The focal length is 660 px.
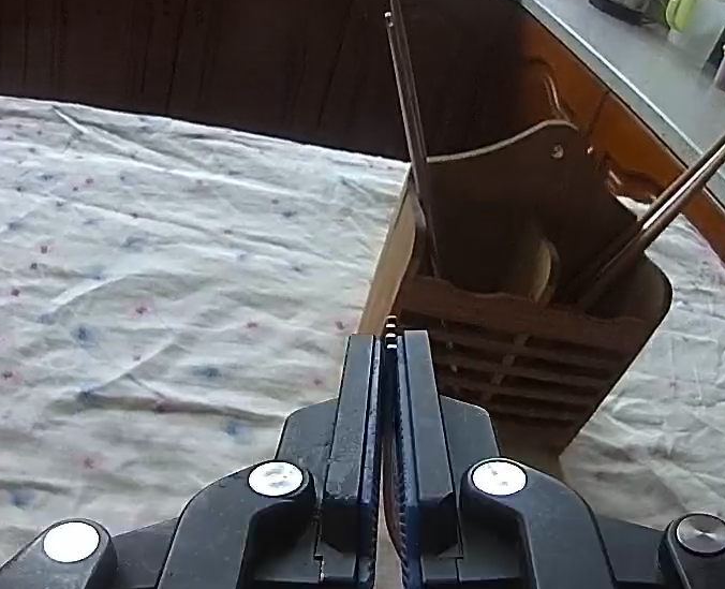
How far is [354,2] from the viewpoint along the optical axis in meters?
1.302

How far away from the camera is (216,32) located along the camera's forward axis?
1.310m

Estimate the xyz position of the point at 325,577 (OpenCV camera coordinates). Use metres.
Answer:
(-0.004, 0.031, 0.068)

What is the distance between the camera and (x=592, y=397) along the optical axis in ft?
1.219

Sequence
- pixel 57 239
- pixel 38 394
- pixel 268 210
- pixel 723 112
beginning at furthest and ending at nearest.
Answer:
1. pixel 723 112
2. pixel 268 210
3. pixel 57 239
4. pixel 38 394

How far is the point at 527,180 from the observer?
1.140 ft

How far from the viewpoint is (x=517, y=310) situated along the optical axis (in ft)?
1.059

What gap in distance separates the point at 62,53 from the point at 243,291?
44.95 inches

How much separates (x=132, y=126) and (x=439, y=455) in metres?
0.536

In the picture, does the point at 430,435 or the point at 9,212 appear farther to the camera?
the point at 9,212

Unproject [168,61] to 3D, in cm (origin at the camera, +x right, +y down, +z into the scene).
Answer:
(-42.7, -49.5, 133.7)

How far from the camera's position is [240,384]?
37.9cm

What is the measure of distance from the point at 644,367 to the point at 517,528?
472 millimetres

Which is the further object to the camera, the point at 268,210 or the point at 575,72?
the point at 575,72

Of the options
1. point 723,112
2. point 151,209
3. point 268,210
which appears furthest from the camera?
point 723,112

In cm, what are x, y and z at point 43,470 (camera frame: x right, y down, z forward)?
(-15.7, 9.3, 29.7)

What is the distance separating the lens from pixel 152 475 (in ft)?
1.042

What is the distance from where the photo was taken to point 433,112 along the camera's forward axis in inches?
58.80

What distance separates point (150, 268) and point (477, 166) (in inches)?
8.85

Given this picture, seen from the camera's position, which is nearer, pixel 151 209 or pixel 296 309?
pixel 296 309

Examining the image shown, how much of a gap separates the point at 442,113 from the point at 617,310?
4.001ft

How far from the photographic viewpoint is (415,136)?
1.077ft
